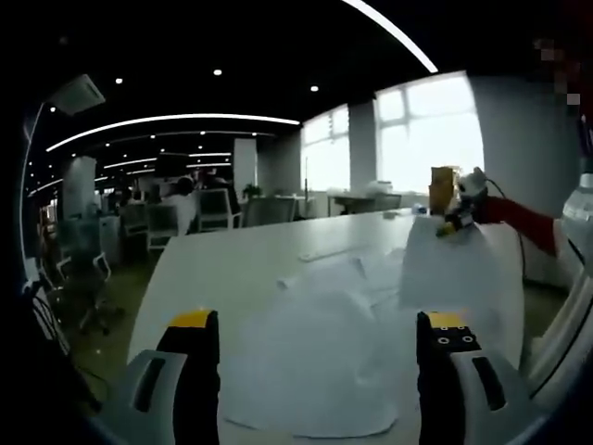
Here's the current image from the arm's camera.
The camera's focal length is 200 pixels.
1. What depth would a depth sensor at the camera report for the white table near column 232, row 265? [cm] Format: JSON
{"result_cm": 51.8}
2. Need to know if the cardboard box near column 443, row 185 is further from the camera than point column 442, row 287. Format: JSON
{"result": true}
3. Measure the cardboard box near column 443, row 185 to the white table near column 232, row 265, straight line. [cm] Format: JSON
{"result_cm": 173.3}
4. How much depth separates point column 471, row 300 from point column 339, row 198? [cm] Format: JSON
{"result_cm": 304.4}
